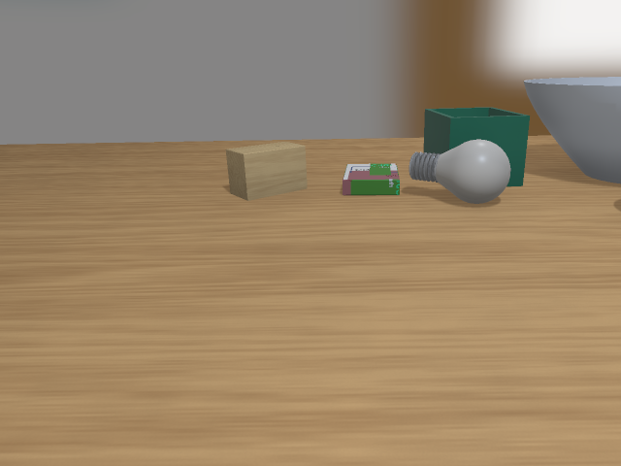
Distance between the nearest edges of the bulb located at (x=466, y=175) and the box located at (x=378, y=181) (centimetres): 1.1
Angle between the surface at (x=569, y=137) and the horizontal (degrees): 51
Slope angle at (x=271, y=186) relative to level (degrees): 90
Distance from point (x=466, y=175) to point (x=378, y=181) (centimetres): 8.6
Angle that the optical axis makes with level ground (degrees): 19
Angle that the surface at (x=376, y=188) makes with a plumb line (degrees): 0
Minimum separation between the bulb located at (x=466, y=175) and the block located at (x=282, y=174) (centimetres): 10.3
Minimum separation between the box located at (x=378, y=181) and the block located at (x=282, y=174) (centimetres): 3.7
